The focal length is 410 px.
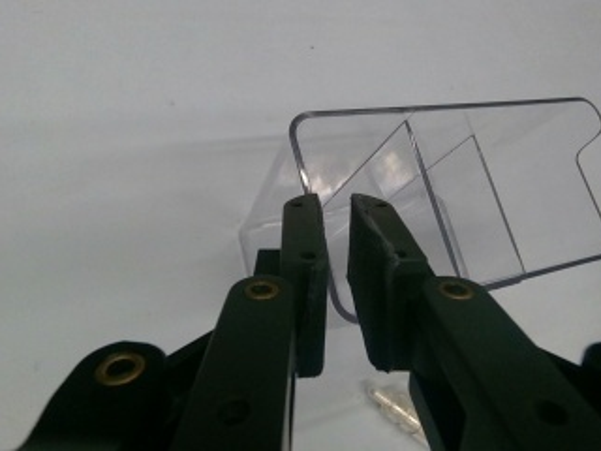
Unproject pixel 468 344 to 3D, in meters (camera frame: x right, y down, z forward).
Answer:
(0.025, 0.018, 0.061)

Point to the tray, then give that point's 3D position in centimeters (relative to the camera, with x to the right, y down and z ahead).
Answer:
(461, 188), at (10.1, -2.3, 25.5)

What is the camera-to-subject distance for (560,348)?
0.796 feet

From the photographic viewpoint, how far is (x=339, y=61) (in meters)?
0.259

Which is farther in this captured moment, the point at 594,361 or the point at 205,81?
the point at 205,81

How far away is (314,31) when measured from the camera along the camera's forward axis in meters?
0.262

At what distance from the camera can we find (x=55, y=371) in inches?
6.58

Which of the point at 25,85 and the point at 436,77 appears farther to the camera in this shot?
the point at 436,77

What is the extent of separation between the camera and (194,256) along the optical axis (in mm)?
198

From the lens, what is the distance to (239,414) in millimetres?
51

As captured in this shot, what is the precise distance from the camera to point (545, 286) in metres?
0.253

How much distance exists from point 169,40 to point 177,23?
1.3 cm

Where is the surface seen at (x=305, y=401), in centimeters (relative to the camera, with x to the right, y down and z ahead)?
(0.2, 8.3, 19.1)

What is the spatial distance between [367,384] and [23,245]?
172 mm

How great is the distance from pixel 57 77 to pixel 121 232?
8.9 centimetres

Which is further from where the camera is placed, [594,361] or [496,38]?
[496,38]

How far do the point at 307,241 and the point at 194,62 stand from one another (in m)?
0.182

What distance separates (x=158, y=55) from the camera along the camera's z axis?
227 mm
